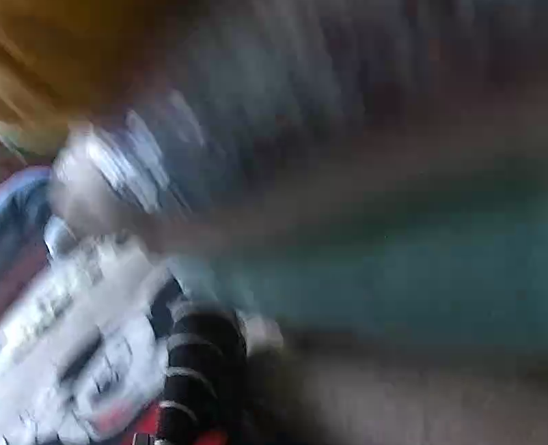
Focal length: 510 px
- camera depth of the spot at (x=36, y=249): 1.051 m
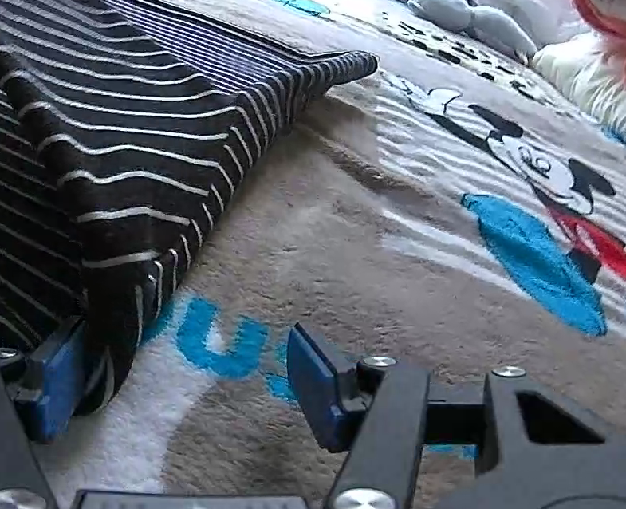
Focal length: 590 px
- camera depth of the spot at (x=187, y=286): 0.187 m
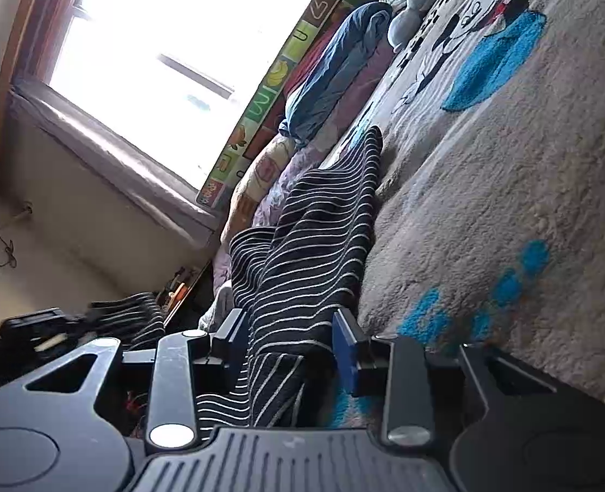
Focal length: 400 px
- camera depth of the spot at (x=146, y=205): 1.922 m
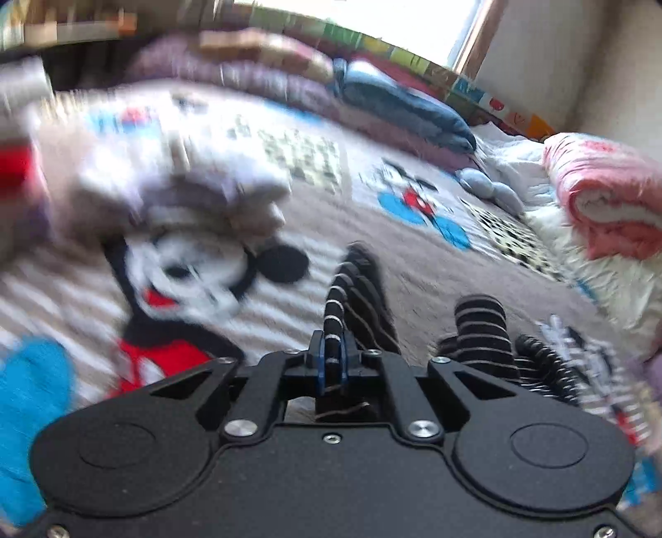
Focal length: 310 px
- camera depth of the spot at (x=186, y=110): 0.591 m
